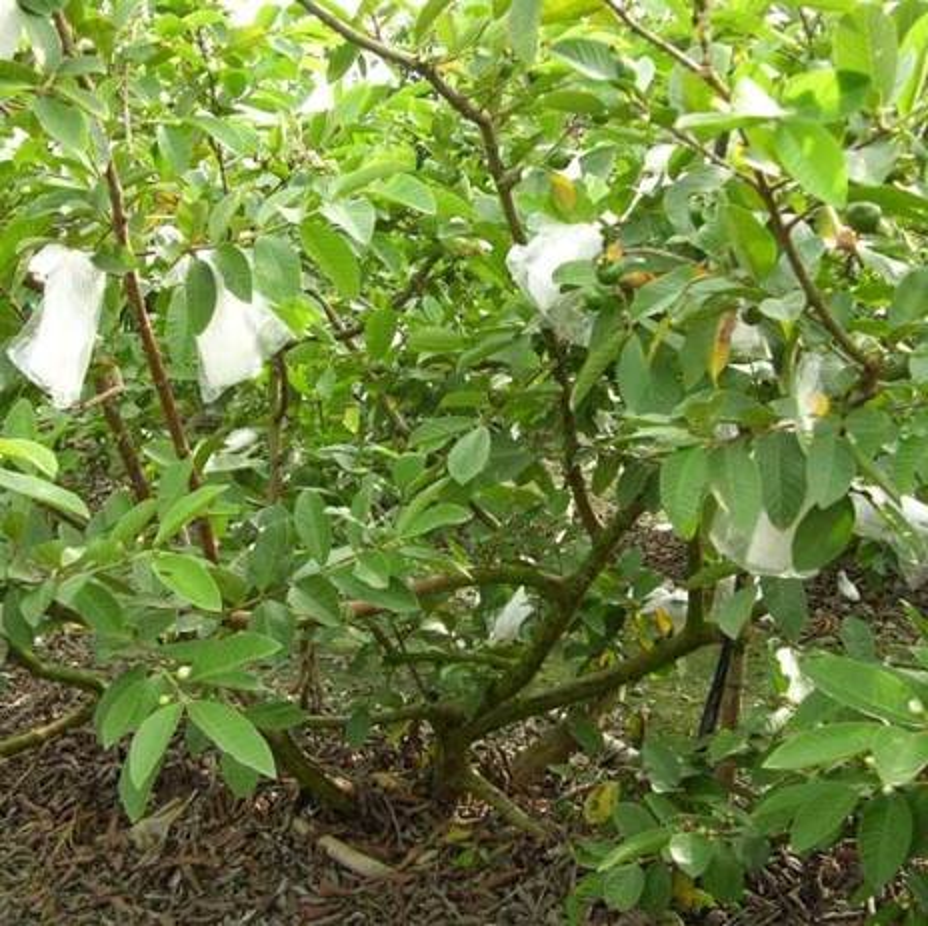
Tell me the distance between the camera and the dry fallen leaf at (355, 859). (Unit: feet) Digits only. 10.9
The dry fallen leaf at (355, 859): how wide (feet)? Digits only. 0.1
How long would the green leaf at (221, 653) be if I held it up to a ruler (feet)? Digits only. 0.4
